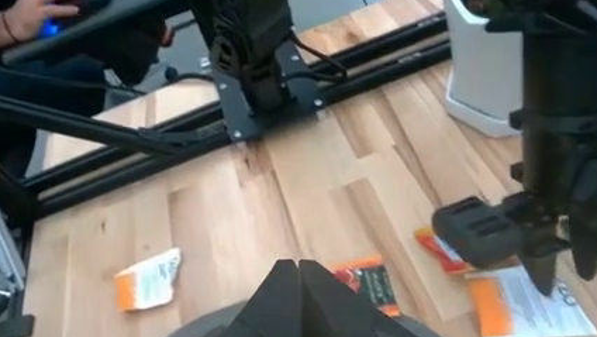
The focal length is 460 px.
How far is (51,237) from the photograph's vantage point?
561 millimetres

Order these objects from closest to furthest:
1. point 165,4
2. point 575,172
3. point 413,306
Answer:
point 575,172 → point 413,306 → point 165,4

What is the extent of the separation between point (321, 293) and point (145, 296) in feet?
1.41

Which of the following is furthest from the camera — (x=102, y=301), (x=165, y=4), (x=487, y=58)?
(x=165, y=4)

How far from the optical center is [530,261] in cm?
34.3

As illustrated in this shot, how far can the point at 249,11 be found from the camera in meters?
0.47

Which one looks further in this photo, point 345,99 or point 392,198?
point 345,99

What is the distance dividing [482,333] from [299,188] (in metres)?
0.24

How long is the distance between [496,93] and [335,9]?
2048 mm

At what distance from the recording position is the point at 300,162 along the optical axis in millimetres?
545

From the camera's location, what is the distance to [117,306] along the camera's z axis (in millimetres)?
467

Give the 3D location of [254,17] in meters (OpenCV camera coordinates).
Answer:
(-0.046, -0.153, 0.475)

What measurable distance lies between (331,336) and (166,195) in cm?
52.0

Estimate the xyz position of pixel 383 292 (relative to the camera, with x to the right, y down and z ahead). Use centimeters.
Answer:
(7.6, 11.2, 41.2)

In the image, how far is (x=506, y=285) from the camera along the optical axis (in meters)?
0.39

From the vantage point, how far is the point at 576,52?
0.875 ft

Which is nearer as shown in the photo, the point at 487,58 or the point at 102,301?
the point at 487,58

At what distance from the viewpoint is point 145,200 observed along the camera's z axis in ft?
1.85

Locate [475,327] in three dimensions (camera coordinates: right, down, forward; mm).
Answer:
(144, 131, 380)

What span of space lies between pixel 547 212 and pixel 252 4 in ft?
1.06

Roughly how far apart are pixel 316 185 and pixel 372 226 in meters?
0.09

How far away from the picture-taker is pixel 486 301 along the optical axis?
0.39 m

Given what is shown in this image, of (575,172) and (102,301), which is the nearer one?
(575,172)
